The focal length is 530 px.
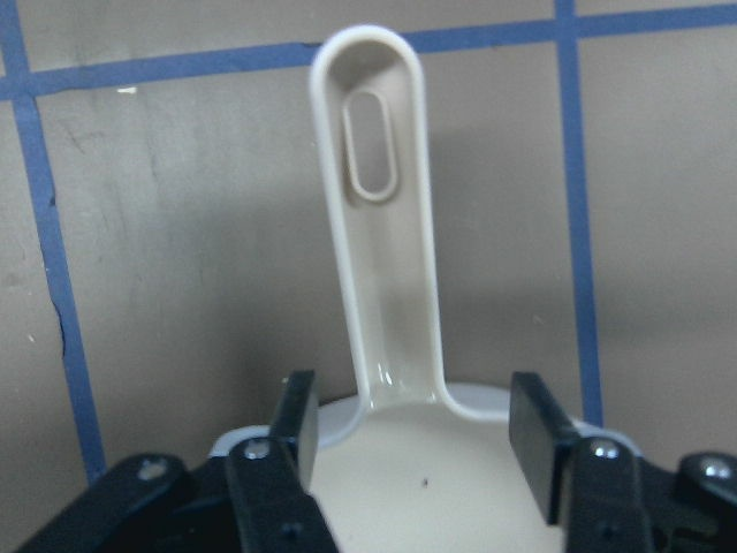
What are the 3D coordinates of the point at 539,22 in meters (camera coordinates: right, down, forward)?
(0.074, -0.112, 0.237)

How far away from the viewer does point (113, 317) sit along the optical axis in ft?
0.775

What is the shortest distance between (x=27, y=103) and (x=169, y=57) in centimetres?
6.4

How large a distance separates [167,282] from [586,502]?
199mm

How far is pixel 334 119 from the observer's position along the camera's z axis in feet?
0.733

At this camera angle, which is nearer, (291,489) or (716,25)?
(291,489)

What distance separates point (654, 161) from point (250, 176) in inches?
7.24

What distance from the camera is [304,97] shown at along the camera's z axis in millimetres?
234

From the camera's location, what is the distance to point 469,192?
24.1 cm

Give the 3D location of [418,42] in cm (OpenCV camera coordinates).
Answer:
(2.0, -10.3, 23.4)

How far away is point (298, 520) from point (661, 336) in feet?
0.736

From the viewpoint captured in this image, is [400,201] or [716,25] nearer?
[400,201]

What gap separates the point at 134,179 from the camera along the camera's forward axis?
232mm

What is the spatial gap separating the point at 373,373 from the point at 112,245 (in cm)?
12.8

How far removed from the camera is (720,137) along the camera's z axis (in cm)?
24.5

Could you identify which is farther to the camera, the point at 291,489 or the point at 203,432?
the point at 203,432

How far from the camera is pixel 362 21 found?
233 millimetres

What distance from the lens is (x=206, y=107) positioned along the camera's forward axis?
23.2 centimetres

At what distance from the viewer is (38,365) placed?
9.29 inches

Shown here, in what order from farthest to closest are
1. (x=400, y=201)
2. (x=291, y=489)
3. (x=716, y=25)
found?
(x=716, y=25) → (x=400, y=201) → (x=291, y=489)

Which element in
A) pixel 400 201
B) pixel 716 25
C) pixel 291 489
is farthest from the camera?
pixel 716 25

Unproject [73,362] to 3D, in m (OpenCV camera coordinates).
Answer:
(-0.134, 0.039, 0.237)

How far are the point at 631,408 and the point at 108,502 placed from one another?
0.235m
